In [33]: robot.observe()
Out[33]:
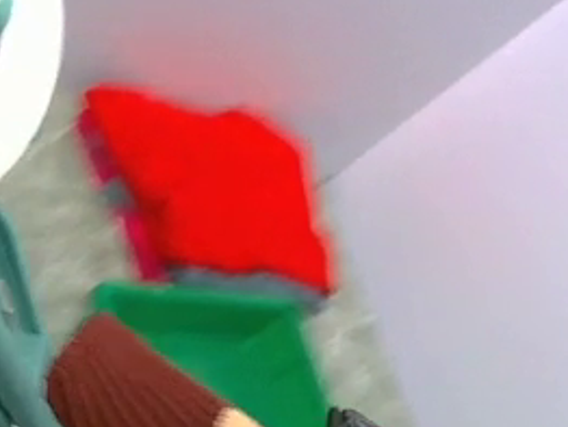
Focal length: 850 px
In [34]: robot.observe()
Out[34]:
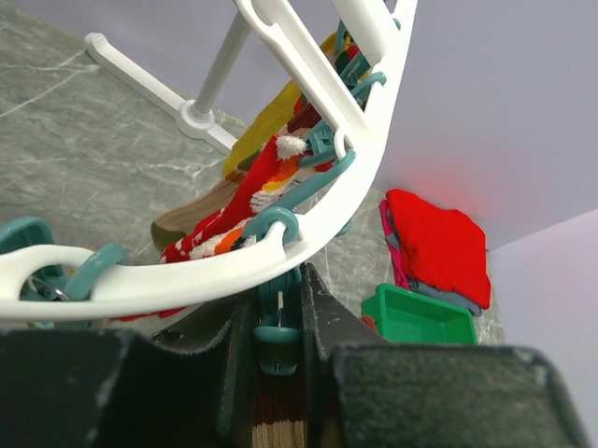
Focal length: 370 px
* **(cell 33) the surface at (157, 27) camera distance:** 83.4 cm.
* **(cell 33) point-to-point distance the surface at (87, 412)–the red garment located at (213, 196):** 67.1 cm.
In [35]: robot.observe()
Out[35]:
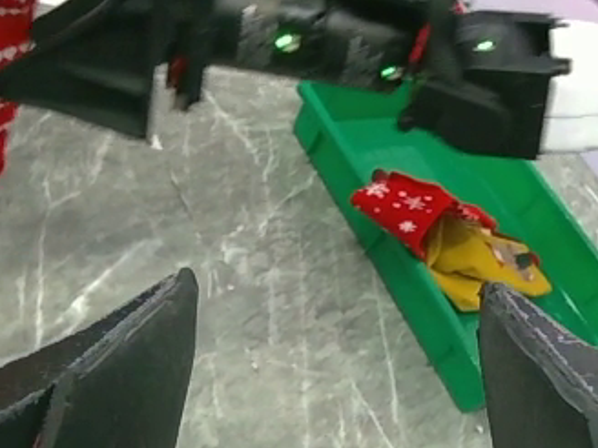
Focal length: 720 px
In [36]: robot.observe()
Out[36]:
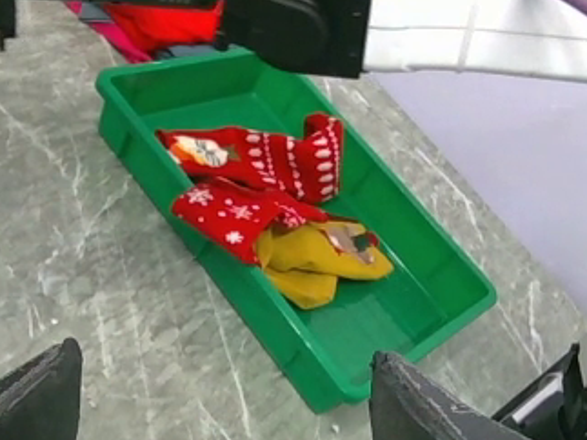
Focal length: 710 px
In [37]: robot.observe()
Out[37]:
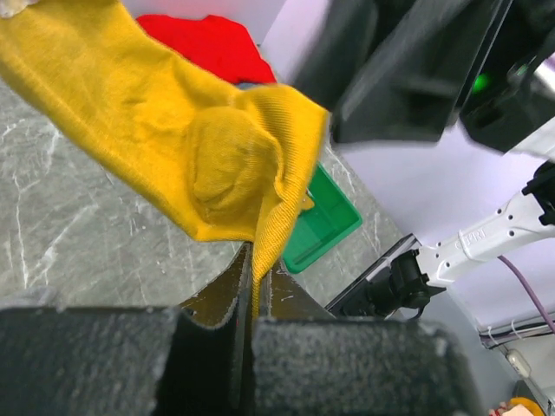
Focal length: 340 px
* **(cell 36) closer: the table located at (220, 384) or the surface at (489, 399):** The table located at (220, 384).
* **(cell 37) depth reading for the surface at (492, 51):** 23.3 cm.
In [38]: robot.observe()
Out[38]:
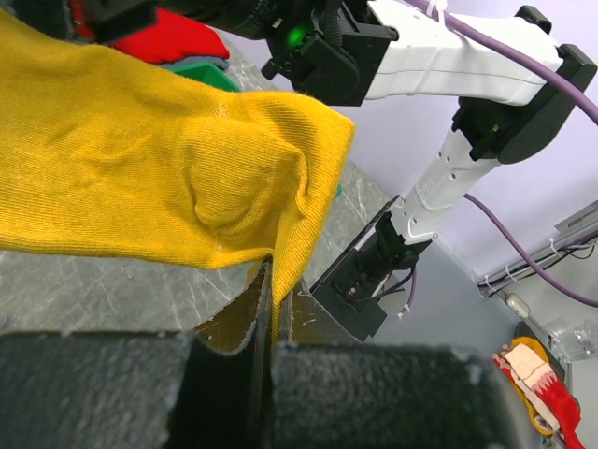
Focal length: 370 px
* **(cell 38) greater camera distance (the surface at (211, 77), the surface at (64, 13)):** The surface at (211, 77).
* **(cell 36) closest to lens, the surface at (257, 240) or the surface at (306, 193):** The surface at (257, 240).
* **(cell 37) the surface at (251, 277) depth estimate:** 10.2 cm.
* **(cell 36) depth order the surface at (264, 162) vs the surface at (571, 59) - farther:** The surface at (264, 162).
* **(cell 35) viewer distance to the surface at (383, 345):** 62.5 cm.
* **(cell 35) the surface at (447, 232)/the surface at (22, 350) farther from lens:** The surface at (447, 232).
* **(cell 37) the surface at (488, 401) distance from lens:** 69.5 cm.
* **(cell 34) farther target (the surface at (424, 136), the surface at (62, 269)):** The surface at (424, 136).
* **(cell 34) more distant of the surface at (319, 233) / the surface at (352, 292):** The surface at (352, 292).
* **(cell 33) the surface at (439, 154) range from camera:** 106.6 cm.
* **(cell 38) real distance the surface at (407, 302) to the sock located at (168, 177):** 63.1 cm.
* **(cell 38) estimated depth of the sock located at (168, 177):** 14.0 cm.
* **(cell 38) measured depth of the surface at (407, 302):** 69.3 cm.
